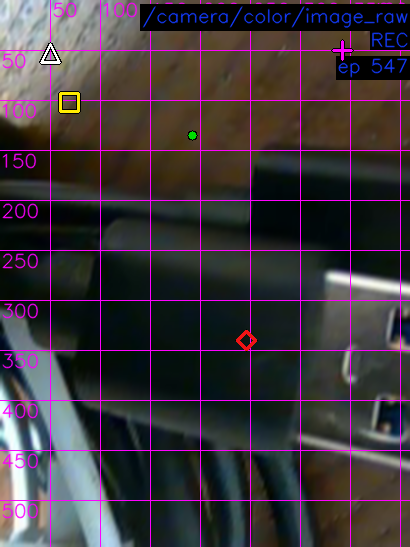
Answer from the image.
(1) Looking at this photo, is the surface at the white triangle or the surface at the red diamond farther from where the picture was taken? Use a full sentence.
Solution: Between the surface at the white triangle and the surface at the red diamond, the greater distance from the camera belongs to the surface at the white triangle.
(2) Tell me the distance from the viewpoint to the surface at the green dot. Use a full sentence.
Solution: The camera is separated from the surface at the green dot by 81 mm.
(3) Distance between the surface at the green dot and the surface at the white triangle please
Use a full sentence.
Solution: Between the surface at the green dot and the surface at the white triangle, the distance is 21 mm.
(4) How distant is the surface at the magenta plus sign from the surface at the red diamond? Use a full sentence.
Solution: Measured in 3D, the distance from the surface at the red diamond to the surface at the magenta plus sign is 31 mm.
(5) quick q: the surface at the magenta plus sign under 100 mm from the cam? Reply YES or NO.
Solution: YES
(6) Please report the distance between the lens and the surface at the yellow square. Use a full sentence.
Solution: From where the picture was taken, the surface at the yellow square is about 88 mm away.
